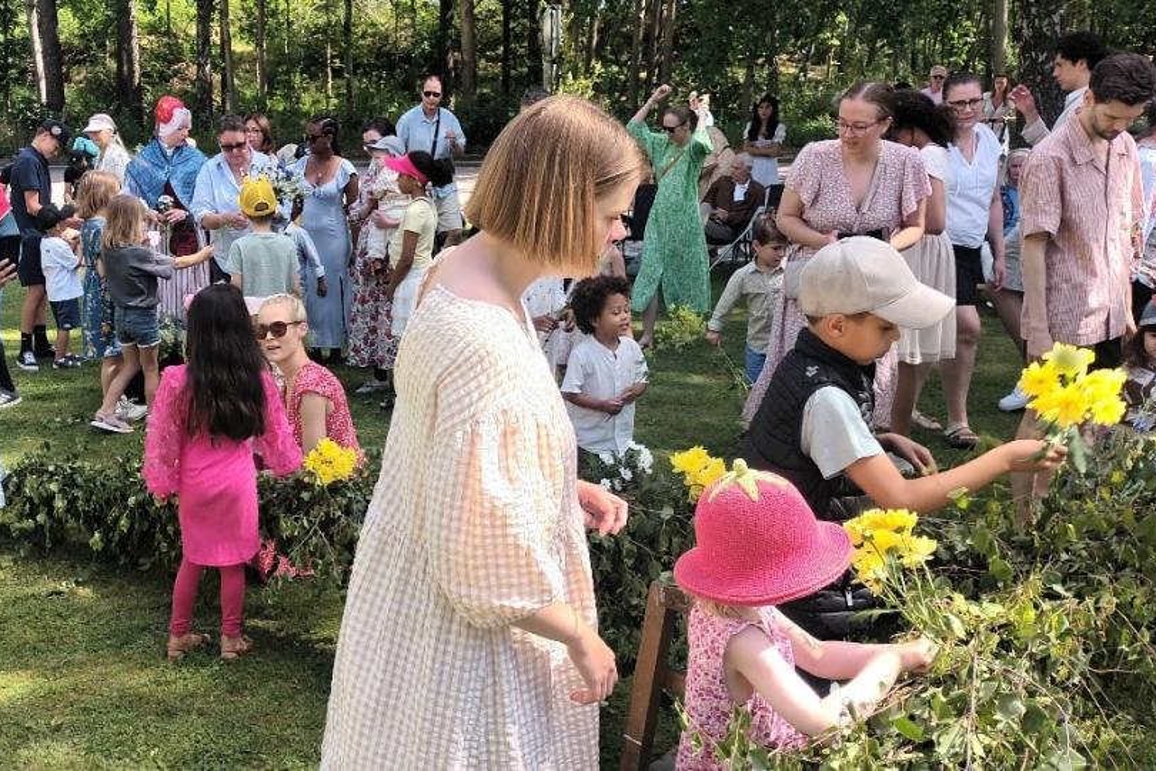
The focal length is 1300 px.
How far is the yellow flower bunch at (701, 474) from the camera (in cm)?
375.4
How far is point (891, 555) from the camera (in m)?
2.678
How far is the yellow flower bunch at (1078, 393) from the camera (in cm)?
269.1
